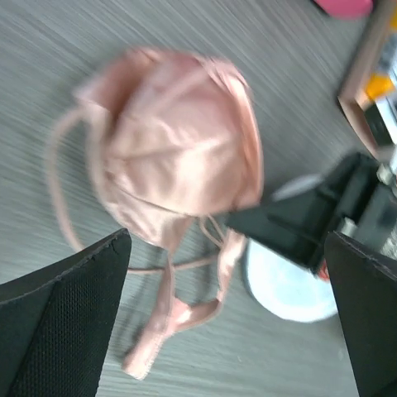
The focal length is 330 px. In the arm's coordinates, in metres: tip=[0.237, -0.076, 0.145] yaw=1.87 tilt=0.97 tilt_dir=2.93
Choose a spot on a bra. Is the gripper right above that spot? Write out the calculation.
Bra: at (180, 153)
Going straight down, the gripper lands at: (150, 217)
Error right in the image ~ 0.017 m
Error up in the image ~ 0.044 m
Image right, in the arm's axes = (cos(yaw), sin(yaw)) = (cos(1.87), sin(1.87)) = (-0.295, 0.956)
Image up, in the arm's axes = (-sin(yaw), cos(yaw)) = (-0.956, -0.295)
Move = error right * image right + error up * image up = 0.017 * (-0.295, 0.956) + 0.044 * (-0.956, -0.295) = (-0.047, 0.003) m
New position = tip + move = (0.237, -0.076) + (-0.047, 0.003) = (0.190, -0.073) m
Length of the move = sqrt((-0.047)**2 + 0.003**2) = 0.047 m
Lined up (within 0.02 m)? 0.047 >= 0.02, so no
